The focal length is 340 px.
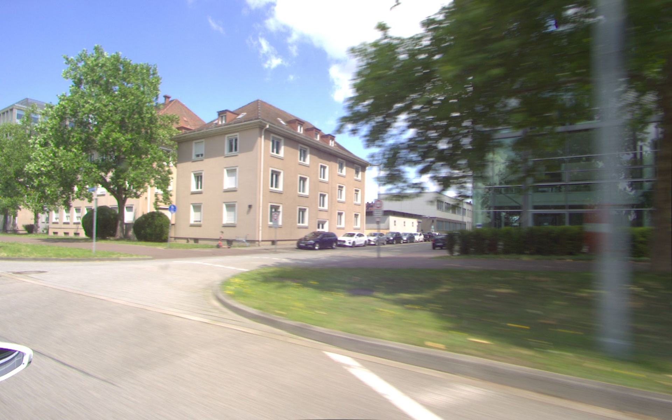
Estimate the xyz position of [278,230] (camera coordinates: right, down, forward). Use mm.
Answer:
(-5264, 1236, 30969)

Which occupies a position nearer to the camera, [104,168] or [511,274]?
[511,274]

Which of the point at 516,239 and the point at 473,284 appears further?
the point at 516,239

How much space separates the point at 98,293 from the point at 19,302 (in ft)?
4.12

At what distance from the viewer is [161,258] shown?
58.9 ft

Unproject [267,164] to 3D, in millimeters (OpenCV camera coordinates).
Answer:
(-6006, -4313, 29748)

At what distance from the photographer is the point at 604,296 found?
22.3 ft

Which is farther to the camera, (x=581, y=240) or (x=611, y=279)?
(x=581, y=240)

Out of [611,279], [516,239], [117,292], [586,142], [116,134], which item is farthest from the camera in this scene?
[586,142]

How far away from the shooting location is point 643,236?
14796mm

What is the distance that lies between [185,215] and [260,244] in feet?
32.9

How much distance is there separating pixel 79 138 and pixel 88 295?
2550 cm

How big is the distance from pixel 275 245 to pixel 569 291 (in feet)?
84.9

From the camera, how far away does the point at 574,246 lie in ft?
52.7

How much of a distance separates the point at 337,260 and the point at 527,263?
30.7ft

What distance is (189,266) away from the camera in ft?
45.0

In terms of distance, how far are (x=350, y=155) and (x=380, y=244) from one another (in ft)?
39.6

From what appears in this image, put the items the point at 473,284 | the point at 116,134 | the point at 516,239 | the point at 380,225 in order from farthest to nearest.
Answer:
1. the point at 380,225
2. the point at 116,134
3. the point at 516,239
4. the point at 473,284

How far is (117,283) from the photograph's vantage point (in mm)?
9000

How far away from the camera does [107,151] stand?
29398 mm

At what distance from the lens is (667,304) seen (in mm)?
6242

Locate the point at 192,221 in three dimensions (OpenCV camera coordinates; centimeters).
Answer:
(-1389, 47, 3322)

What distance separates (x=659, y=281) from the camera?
789 centimetres
